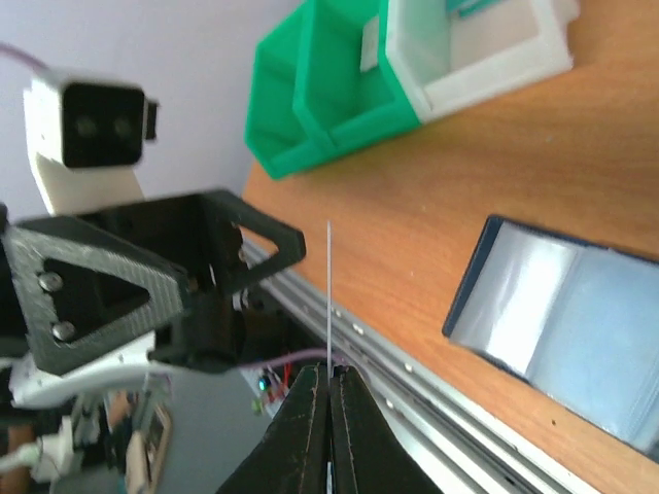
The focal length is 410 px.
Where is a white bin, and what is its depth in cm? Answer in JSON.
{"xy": [445, 56], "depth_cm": 36.4}
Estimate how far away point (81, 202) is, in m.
0.205
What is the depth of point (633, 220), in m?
0.243
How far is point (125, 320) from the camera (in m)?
0.145
